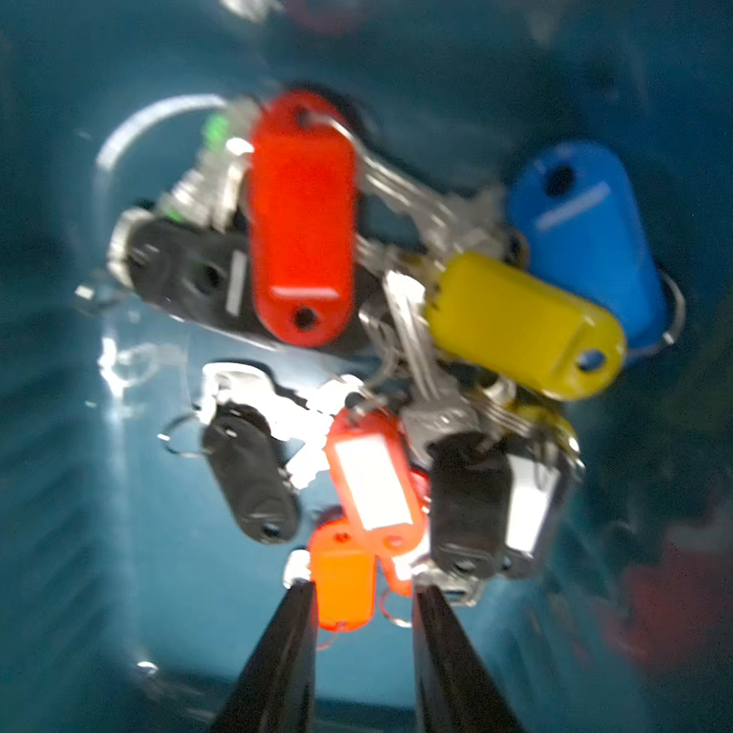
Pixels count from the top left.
Input: If this photo were rotated 90 degrees clockwise, would the red fob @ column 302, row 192 end up below or above the yellow-tagged key @ column 505, row 322?
[A] below [B] above
Output: B
Input: If this photo were rotated 180 degrees, which would then sit nearer the bottom edge, the black-tagged key @ column 240, row 451 or the yellow-tagged key @ column 505, row 322?
[A] the black-tagged key [B] the yellow-tagged key
Output: B
Input: Is the yellow-tagged key @ column 505, row 322 the wrong answer to 'which is more to the left in this image, the yellow-tagged key @ column 505, row 322 or the black-tagged key @ column 240, row 451?'
[A] yes [B] no
Output: A
Input: Using top-left origin pixel coordinates, which of the yellow-tagged key @ column 505, row 322 or the red fob has the maximum vertical coordinate?
[A] the red fob [B] the yellow-tagged key
Output: B
